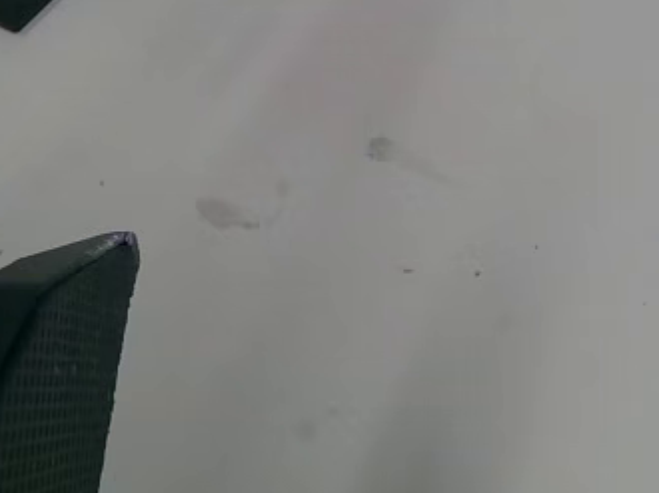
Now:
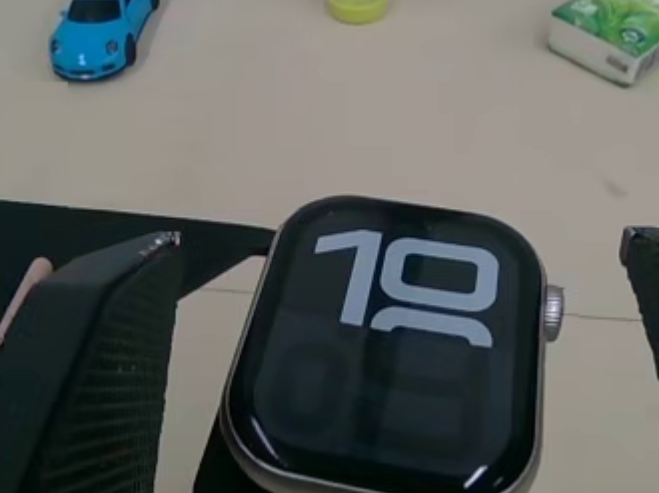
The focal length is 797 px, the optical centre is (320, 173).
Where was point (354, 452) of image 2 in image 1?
moved
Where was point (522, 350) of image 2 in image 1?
on the gripper
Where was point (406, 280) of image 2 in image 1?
out of view
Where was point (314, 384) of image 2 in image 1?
moved
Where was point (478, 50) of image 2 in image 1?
out of view
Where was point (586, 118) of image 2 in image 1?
out of view
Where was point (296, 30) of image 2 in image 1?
out of view
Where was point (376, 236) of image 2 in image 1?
moved
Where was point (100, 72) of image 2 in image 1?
out of view
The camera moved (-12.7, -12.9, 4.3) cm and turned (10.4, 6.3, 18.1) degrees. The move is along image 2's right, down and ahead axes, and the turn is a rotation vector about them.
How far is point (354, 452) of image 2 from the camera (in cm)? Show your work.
In image 1: it moved, so can't triangulate
Estimated depth ≈ 8.7 cm
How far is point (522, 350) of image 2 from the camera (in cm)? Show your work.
In image 1: it moves with the camera, so can't triangulate
Estimated depth ≈ 9.3 cm
